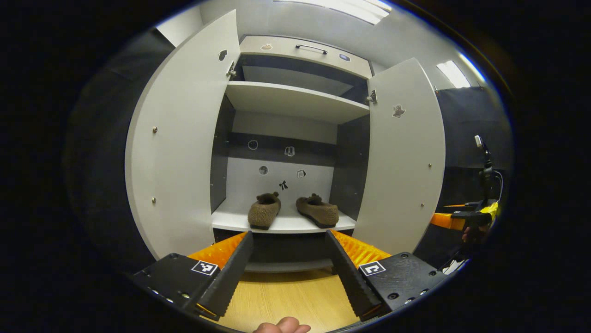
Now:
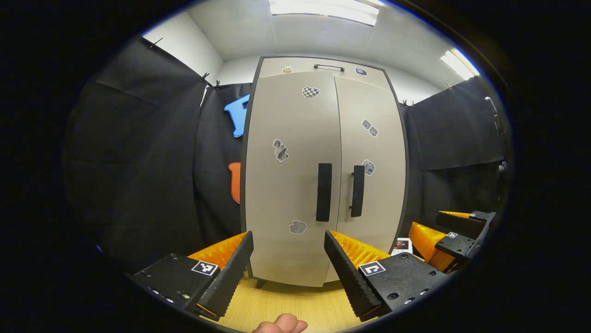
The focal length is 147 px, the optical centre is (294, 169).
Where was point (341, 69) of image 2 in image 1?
[324, 52]
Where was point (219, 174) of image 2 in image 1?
hidden
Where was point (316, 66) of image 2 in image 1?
[297, 46]
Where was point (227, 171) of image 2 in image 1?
hidden
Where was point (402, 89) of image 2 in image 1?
hidden
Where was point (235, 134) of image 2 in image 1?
hidden
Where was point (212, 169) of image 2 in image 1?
hidden
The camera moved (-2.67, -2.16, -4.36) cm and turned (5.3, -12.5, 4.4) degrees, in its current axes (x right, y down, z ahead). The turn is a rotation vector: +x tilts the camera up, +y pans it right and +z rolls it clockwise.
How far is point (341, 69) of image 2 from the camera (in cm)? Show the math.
In image 1: (324, 52)
Lens distortion: too large to triangulate
Depth by eye ≈ 43.2 cm
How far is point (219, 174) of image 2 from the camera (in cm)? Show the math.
In image 1: hidden, so can't triangulate
Depth by eye ≈ 96.5 cm
